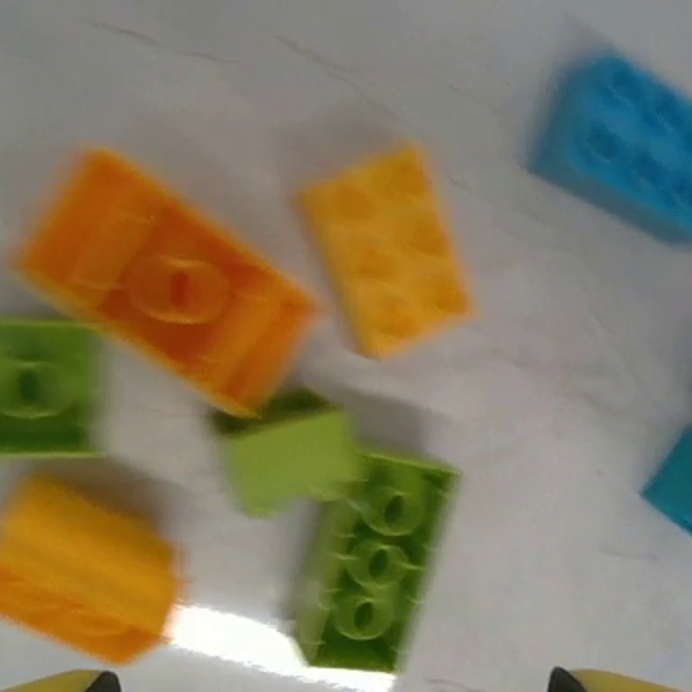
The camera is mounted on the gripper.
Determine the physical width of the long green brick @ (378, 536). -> 3.3cm
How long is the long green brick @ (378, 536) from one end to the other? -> 6.4cm
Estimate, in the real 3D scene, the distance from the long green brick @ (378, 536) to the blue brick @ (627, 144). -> 12.8cm
